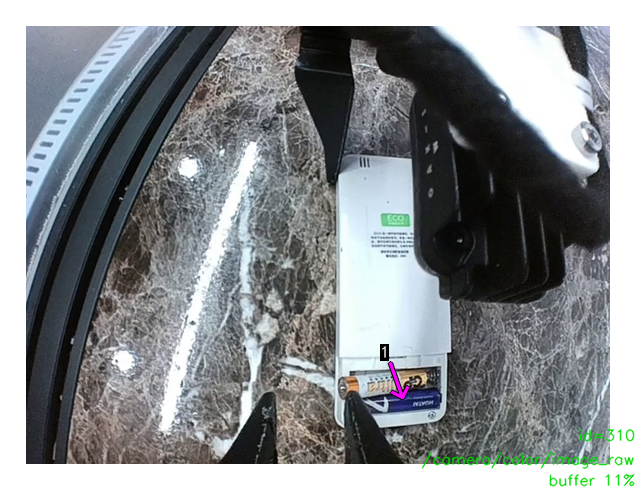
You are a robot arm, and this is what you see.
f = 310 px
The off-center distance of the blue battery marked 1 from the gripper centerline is 42 millimetres to the right.
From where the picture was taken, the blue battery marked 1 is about 128 millimetres away.
